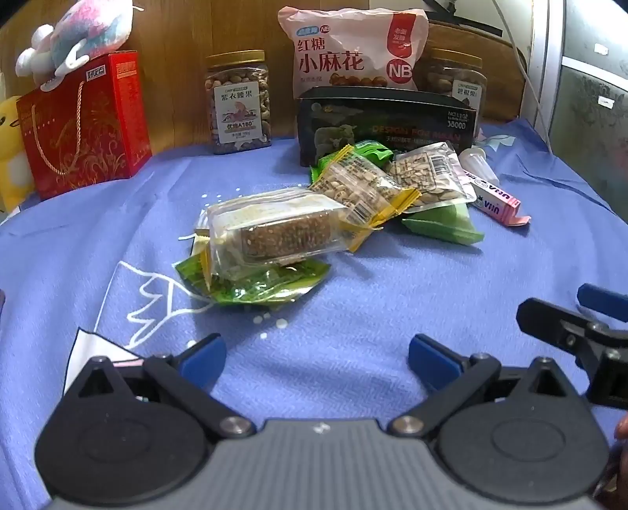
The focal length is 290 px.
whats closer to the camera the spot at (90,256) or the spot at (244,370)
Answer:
The spot at (244,370)
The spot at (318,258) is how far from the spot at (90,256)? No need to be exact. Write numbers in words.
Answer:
Twenty-one centimetres
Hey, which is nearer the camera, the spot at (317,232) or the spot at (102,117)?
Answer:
The spot at (317,232)
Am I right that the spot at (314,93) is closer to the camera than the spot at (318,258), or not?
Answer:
Nope
